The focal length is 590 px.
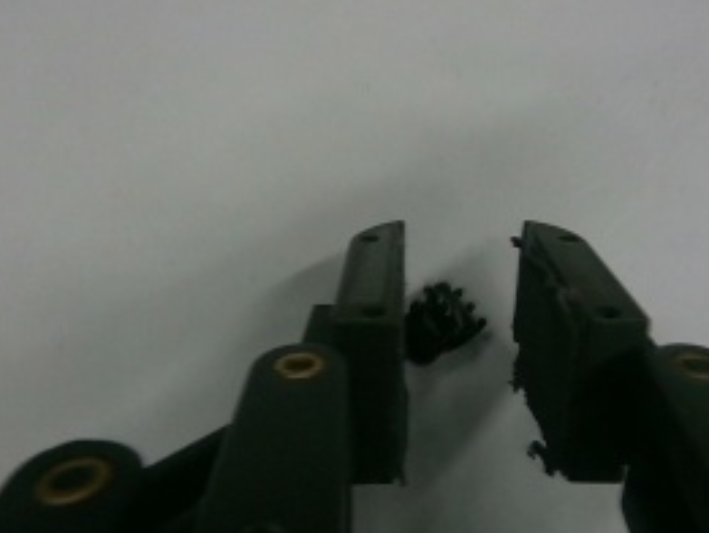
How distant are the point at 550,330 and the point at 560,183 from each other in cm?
5.6

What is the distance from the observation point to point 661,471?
63mm

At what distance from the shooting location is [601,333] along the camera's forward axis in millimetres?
70

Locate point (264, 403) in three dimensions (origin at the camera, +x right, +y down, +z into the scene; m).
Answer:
(-0.009, 0.015, 0.065)

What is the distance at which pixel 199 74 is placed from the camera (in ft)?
0.465

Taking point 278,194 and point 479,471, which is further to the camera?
point 278,194

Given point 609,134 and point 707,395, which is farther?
point 609,134

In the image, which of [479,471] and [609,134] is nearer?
[479,471]

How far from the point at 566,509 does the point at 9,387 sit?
0.106m

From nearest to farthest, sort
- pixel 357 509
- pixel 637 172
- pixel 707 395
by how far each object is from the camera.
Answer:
pixel 707 395
pixel 357 509
pixel 637 172

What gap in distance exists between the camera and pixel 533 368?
0.087 metres

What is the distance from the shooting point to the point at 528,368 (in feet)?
0.300

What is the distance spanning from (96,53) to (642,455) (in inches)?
5.67

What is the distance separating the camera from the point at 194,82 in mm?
141

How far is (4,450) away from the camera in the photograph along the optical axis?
11.4 centimetres

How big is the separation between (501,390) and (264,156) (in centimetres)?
7.1

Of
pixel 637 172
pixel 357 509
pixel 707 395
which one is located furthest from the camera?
pixel 637 172

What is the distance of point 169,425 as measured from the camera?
0.113 m

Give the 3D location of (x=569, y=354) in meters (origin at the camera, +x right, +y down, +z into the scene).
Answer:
(0.028, 0.011, 0.074)

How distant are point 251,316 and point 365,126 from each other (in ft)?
0.163

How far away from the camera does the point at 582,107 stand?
132mm

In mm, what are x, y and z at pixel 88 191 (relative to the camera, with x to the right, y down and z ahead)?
(-57, -16, 132)

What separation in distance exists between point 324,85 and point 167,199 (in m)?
0.044
